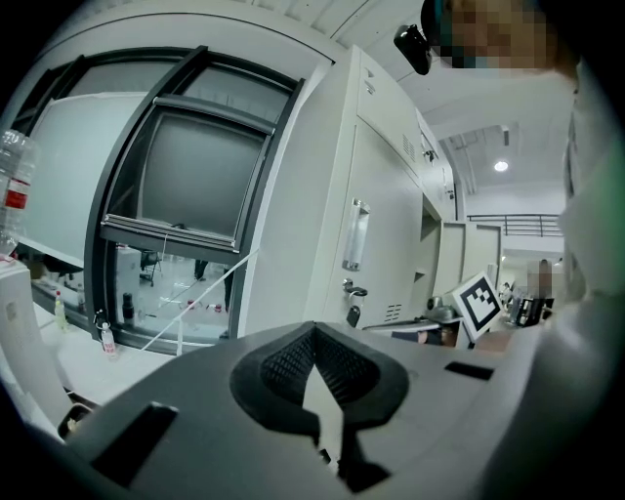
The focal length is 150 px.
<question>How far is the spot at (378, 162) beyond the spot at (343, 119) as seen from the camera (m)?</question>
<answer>How much farther the spot at (378, 162) is than the spot at (343, 119) from the camera: 0.045 m.</answer>
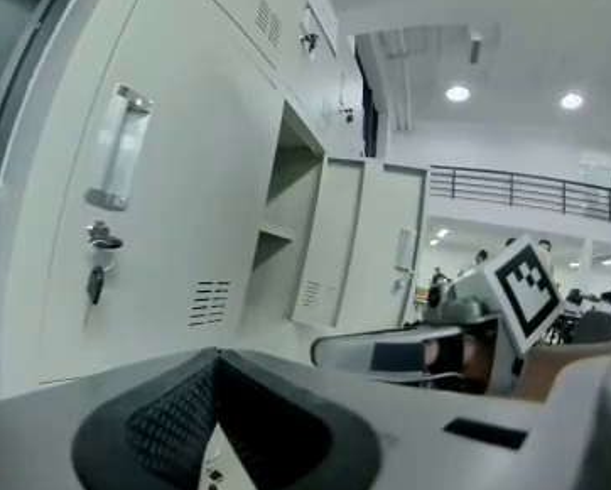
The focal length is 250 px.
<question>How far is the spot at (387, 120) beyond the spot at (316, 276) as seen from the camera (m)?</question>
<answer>How much farther the spot at (387, 120) is than the spot at (316, 276) from the camera: 5.643 m.</answer>
